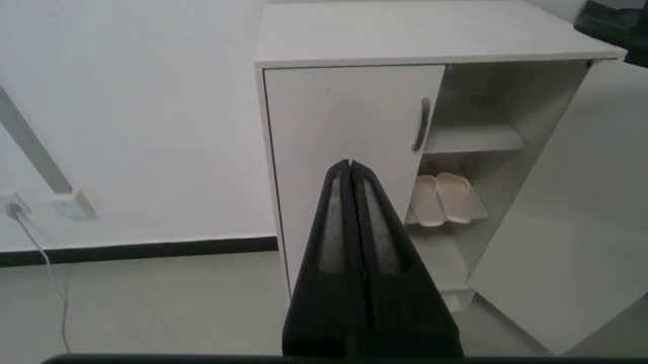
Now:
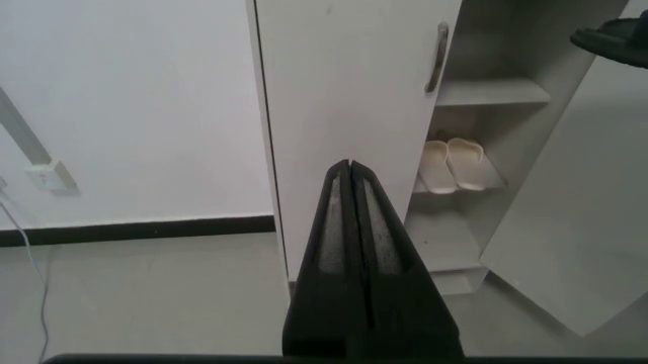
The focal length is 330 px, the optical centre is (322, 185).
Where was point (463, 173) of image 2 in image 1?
[450, 206]
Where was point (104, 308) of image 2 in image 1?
[120, 325]
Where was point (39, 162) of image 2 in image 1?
[62, 192]
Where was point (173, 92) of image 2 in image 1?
[186, 131]
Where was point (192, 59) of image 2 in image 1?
[204, 103]
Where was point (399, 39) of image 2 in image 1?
[388, 112]
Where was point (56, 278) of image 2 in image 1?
[74, 295]
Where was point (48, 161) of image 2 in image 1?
[69, 190]
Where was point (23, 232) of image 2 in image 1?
[44, 252]
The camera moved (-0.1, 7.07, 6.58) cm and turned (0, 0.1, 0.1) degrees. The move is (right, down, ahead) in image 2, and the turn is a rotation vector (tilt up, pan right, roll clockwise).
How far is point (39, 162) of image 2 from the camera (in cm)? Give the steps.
Match in image 1: (62, 192)
Lens distortion: small
Without the rotation = (62, 192) rotated by (0, -0.1, -0.1) degrees = (61, 192)
Shift in y = 192 − 162 = 30 px
Pixels from centre = 192 − 185 = 7 px
Depth = (focal length × move down − pixels from centre × move ahead) ÷ shift = (330 × 7.07 − 7 × 6.58) ÷ 30 = (2333.1 − 46.06) ÷ 30 = 2287.04 ÷ 30 = 76.2 cm
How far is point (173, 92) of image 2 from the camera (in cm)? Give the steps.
Match in image 1: (186, 131)
Lens distortion: small
Without the rotation = (186, 131) rotated by (0, -0.1, -0.1) degrees = (185, 131)
Shift in y = 131 − 92 = 39 px
Pixels from centre = 131 − 185 = -54 px
Depth = (focal length × move down − pixels from centre × move ahead) ÷ shift = (330 × 7.07 − (-54) × 6.58) ÷ 39 = (2333.1 − (-355.32)) ÷ 39 = 2688.42 ÷ 39 = 68.9 cm
